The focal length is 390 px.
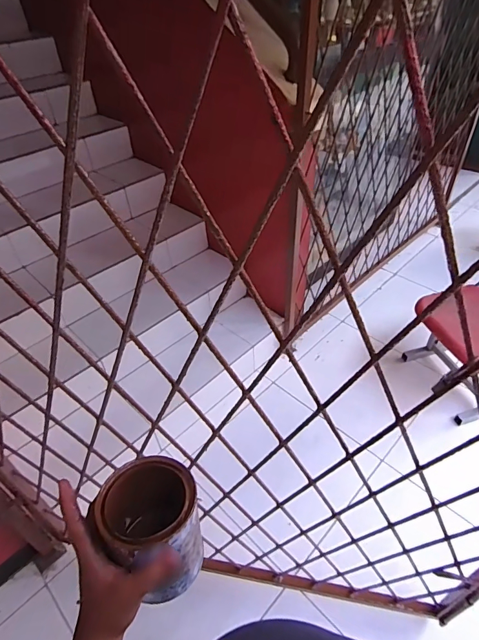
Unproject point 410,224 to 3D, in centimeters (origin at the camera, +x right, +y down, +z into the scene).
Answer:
(113.5, -63.3, 261.4)

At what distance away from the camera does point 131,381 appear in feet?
5.678

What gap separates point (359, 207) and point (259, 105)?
0.825 meters

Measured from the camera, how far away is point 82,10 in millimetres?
323

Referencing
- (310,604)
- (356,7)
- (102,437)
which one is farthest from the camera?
(356,7)

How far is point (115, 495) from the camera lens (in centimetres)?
42.9

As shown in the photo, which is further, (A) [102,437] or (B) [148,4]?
(B) [148,4]

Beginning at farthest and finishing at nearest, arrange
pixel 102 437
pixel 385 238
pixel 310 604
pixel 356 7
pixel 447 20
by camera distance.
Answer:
pixel 385 238
pixel 447 20
pixel 356 7
pixel 310 604
pixel 102 437

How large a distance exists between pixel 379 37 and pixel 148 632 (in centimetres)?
231.4

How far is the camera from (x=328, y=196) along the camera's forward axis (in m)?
1.786

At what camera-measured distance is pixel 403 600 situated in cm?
120.1

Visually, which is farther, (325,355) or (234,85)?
(325,355)

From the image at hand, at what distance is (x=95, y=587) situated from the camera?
15.24 inches

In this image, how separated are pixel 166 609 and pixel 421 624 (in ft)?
2.701

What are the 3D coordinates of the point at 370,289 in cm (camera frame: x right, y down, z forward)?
(85.6, -19.6, 256.3)

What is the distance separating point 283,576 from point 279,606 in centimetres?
13.7

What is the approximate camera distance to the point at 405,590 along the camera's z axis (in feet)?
3.839

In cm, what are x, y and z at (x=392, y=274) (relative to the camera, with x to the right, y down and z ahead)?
(100.7, -30.0, 259.3)

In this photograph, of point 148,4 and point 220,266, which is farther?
point 220,266

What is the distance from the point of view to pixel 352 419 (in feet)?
5.311

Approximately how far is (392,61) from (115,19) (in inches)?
41.74

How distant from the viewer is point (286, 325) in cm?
198.9

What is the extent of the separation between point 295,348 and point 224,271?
58.4cm
